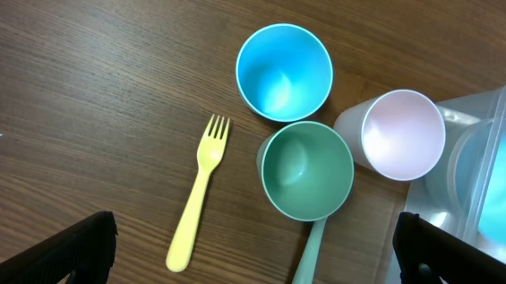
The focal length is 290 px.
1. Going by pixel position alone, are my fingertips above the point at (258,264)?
Yes.
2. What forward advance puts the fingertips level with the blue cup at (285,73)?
226 mm.
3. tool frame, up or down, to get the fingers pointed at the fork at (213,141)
Down.
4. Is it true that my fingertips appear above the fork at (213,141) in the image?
No.
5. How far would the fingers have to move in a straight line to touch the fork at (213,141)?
206 mm.
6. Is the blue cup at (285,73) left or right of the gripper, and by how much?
30 mm right.
